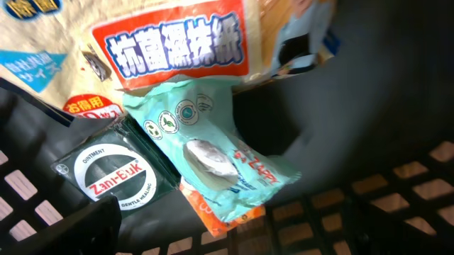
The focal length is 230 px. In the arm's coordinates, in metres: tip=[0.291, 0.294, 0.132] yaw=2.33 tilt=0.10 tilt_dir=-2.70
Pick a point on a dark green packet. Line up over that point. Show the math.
Dark green packet: pixel (117, 166)
Spot straight below the gripper: (224, 156)
Error right in the picture ≈ -0.072 m
Error up in the picture ≈ -0.014 m
Picture right, in the arm's axes = (cos(yaw), sin(yaw)) = (cos(2.33), sin(2.33)) = (-0.688, 0.725)
Picture up, in the arm's axes = (-sin(yaw), cos(yaw)) = (-0.725, -0.688)
Move = error right × picture right + error up × picture up = -0.072 × (-0.688, 0.725) + (-0.014) × (-0.725, -0.688) = (0.060, -0.043) m
Goal = tip + move = (0.291, 0.294) + (0.060, -0.043) = (0.351, 0.251) m
Length of the move = √(0.060² + (-0.043)²) = 0.074 m
Lined up to begin with (within 0.02 m)? 0.074 ≥ 0.02, so no
